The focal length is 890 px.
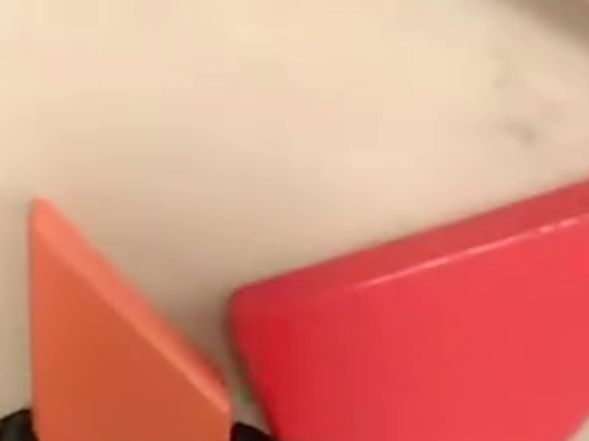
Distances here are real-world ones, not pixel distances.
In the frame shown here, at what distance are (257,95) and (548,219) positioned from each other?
0.131 feet

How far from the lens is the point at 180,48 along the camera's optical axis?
4.16 inches

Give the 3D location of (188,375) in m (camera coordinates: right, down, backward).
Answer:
(-0.013, 0.019, -0.108)

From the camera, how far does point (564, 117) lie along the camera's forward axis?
12.1 centimetres

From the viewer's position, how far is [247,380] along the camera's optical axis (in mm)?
130

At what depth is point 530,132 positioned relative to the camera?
121 millimetres

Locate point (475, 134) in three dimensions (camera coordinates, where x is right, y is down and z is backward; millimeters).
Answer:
(22, -11, -120)

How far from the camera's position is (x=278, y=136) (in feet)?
0.375

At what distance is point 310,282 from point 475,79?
32mm

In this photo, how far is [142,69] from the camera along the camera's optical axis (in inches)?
4.19

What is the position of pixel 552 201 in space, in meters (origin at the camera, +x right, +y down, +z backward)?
(0.033, -0.002, -0.123)

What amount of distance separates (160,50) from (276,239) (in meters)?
0.031

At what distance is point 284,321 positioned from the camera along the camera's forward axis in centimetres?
11.6

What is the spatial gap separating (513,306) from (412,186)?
20 millimetres

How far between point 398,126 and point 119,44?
0.120 feet

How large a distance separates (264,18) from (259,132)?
1.5 cm

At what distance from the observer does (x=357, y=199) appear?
0.121 metres

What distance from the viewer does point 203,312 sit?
4.91 inches
